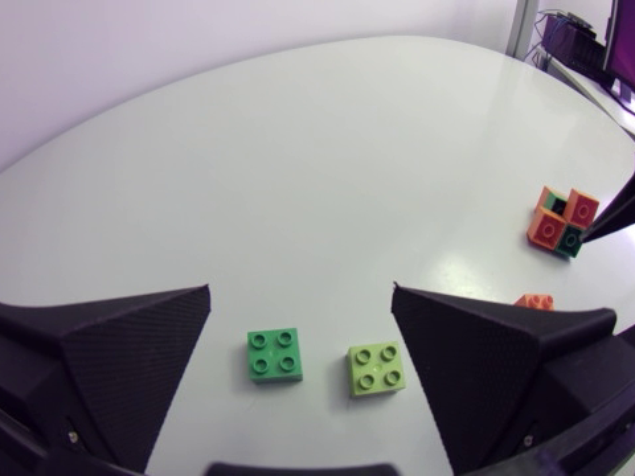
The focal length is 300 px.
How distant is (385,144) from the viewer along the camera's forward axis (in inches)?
13.01

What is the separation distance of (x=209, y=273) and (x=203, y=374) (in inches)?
3.20

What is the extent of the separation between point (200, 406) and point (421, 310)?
155mm

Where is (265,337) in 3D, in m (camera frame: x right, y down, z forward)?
(-0.031, 0.061, 0.174)

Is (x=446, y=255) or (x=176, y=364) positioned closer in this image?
(x=176, y=364)

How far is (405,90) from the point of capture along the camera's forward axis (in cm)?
42.7

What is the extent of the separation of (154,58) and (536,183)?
2.079 feet

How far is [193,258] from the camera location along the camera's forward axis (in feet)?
0.760

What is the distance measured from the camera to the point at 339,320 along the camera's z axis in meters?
0.205

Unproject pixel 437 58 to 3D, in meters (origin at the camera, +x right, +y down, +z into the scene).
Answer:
(0.278, -0.396, 0.552)

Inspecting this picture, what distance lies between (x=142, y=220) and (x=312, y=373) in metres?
0.209

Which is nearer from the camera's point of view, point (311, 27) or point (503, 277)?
point (503, 277)

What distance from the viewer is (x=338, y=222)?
258mm

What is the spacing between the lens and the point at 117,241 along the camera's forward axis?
238 millimetres

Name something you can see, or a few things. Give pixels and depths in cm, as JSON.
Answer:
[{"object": "desk", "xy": [289, 132], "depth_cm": 34.0}]

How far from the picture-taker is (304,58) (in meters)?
0.502

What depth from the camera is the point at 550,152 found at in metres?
0.351

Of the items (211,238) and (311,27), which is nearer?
(211,238)
